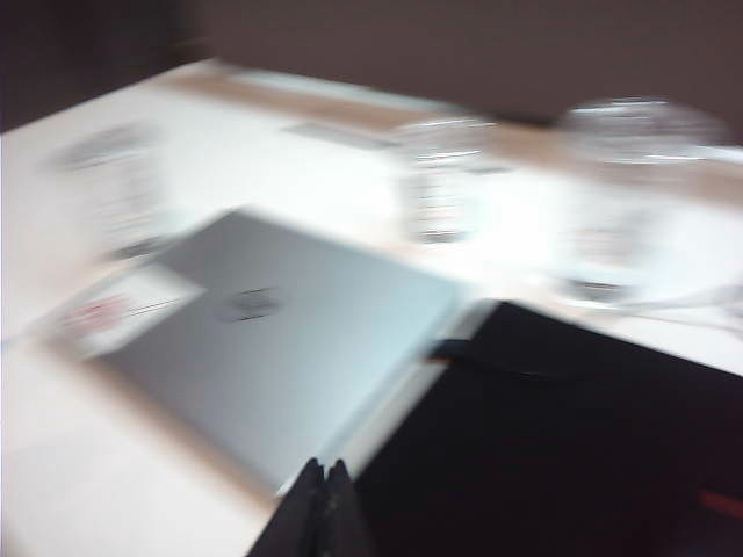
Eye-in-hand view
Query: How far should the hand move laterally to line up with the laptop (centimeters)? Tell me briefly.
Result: About 6.2 cm left.
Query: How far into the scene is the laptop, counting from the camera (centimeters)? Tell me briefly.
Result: About 44.1 cm.
